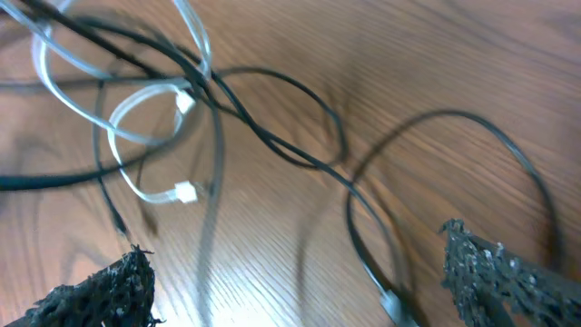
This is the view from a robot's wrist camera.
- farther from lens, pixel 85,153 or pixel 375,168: pixel 85,153
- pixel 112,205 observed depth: 310mm
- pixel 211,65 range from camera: 355mm
